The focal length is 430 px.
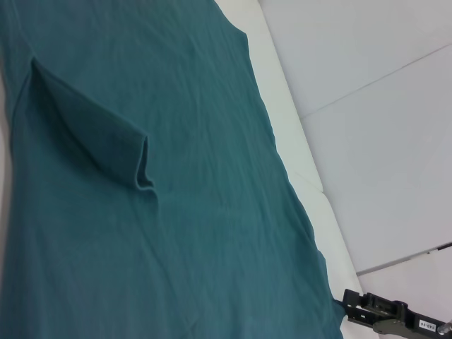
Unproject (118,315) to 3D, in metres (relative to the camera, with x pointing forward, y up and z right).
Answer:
(0.257, -0.085, -0.061)

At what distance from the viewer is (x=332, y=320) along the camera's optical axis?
0.570 m

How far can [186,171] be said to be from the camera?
0.413m

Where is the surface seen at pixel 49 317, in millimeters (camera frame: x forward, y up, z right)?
(212, -71, -83)

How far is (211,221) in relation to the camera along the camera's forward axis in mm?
412

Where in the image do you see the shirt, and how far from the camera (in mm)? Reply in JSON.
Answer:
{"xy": [161, 211], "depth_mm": 346}

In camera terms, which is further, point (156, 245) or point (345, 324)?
point (345, 324)

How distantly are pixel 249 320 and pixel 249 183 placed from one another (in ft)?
0.627

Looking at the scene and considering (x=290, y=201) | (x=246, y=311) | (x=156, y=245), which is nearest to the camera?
(x=156, y=245)

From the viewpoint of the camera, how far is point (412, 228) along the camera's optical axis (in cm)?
82.5

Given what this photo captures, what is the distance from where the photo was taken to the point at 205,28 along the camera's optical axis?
64.8 cm

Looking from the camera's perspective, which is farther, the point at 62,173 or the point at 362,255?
the point at 362,255

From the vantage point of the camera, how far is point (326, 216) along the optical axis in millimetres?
851

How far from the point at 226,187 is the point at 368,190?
19.99 inches

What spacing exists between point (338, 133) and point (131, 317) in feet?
2.557

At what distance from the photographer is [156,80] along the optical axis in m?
0.441

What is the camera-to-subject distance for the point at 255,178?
569 millimetres

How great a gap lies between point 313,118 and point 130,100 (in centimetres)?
69.1
